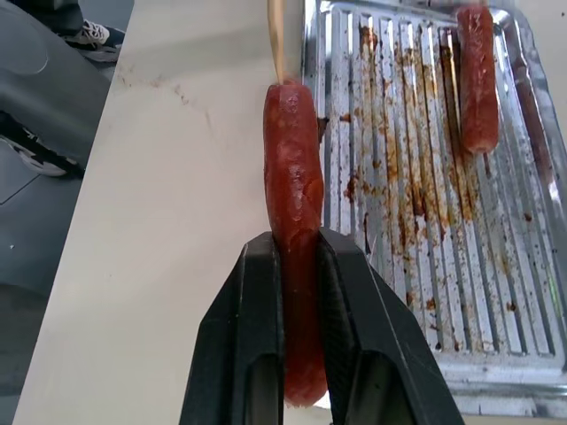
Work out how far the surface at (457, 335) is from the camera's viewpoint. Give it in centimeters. approximately 16.2 centimeters
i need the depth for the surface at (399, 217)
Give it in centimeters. approximately 17.9 centimeters
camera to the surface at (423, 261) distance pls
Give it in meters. approximately 0.173 meters
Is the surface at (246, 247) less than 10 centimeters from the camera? yes
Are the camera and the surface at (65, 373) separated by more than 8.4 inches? no
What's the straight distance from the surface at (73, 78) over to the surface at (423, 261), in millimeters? approximately 364 millimeters
